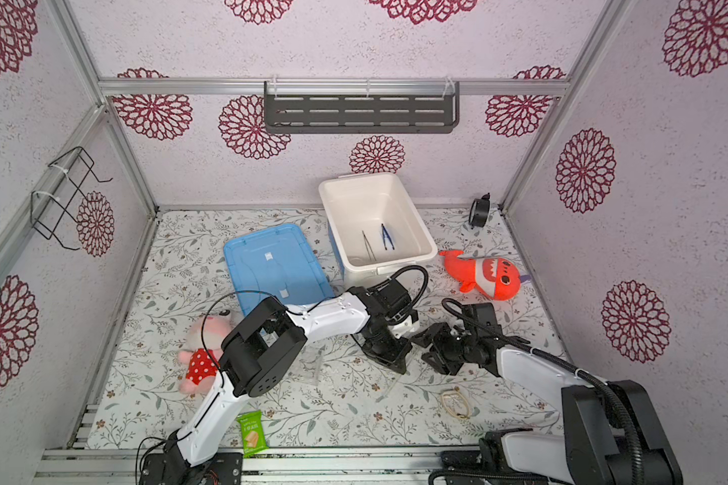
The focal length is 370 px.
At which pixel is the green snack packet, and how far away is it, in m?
(254, 437), 0.786 m
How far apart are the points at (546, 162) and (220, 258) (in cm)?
99.5
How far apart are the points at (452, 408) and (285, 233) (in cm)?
65.5
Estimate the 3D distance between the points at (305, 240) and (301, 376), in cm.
42.0
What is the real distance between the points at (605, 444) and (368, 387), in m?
0.496
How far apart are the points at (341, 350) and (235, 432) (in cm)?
30.3
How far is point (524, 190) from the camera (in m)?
1.192
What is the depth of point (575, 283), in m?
0.976
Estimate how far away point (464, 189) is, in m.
1.260
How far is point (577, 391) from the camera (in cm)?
45.8
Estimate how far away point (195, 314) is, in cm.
99.3
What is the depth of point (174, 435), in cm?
65.4
